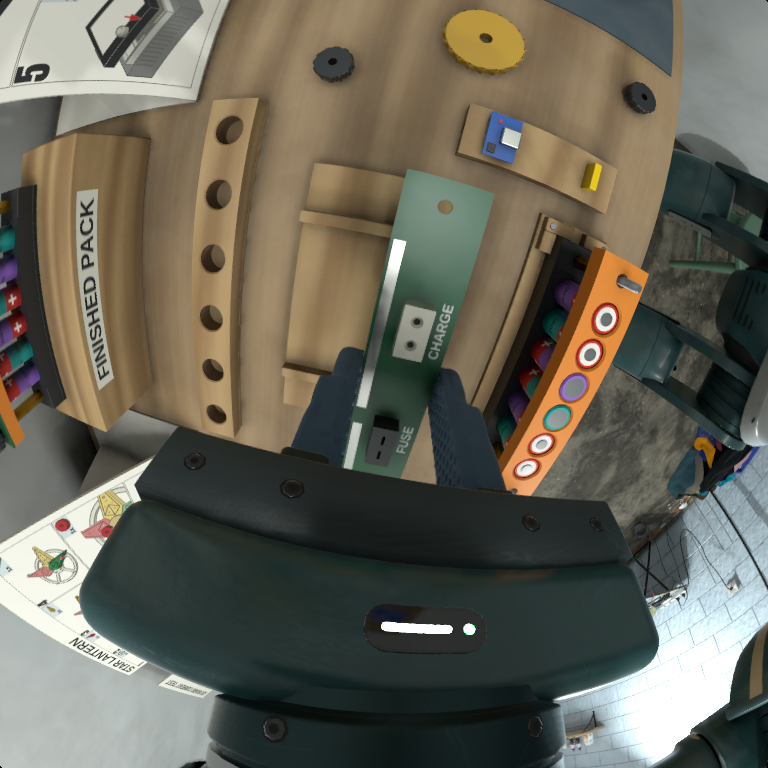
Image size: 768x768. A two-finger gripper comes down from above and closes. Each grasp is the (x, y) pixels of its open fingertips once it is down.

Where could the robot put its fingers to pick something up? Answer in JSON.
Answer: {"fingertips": [[189, 280], [254, 290]]}

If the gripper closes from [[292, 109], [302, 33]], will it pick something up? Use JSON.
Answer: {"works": false, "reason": "misses"}

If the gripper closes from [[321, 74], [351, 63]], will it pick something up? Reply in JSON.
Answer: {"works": false, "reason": "too_narrow"}

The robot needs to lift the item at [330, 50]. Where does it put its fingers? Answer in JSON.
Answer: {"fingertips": [[302, 83], [370, 55]]}

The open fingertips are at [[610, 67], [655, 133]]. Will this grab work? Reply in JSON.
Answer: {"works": true}

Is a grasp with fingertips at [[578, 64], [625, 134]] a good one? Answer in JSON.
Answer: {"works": false, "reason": "misses"}

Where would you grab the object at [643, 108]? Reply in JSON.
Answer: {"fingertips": [[620, 72], [649, 126]]}

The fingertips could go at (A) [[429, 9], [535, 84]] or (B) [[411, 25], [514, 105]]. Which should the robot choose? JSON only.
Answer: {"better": "A", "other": "slips"}

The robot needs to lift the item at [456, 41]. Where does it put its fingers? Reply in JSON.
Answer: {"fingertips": [[428, 21], [535, 70]]}

